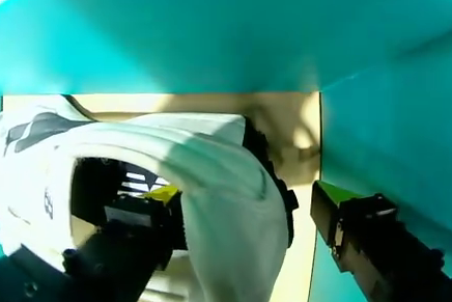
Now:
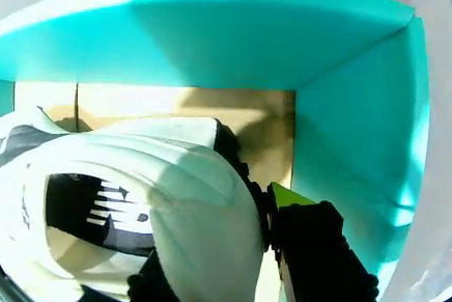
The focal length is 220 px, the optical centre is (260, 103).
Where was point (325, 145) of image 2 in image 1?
[365, 149]
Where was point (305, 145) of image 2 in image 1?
[335, 149]
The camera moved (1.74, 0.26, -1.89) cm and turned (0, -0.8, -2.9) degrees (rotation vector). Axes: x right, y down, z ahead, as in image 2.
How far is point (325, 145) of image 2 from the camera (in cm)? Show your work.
In image 1: (365, 149)
Lens distortion: too large to triangulate
Depth ≈ 12.2 cm
